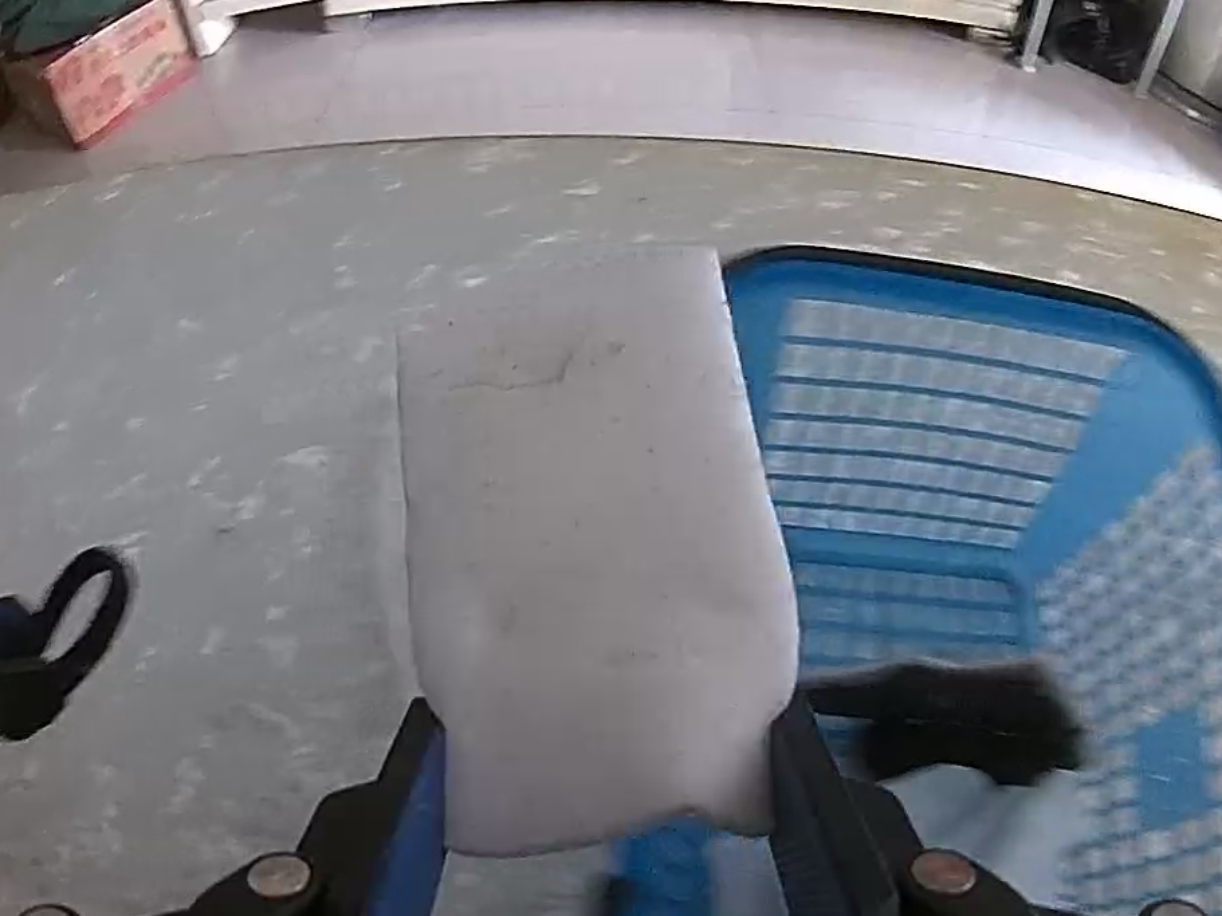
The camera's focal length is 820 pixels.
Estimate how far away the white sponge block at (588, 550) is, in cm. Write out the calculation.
Real size ~ 5.5 cm
Edge pixels: (406, 569), (781, 530)
Apparent size = sqrt((781 - 406)**2 + (569 - 530)**2) = 377 px
Depth = focal length * real size / apparent size = 820 * 5.5 / 377 = 12.0 cm
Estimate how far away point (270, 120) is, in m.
1.215
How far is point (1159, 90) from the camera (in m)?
1.305
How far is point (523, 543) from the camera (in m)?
0.118
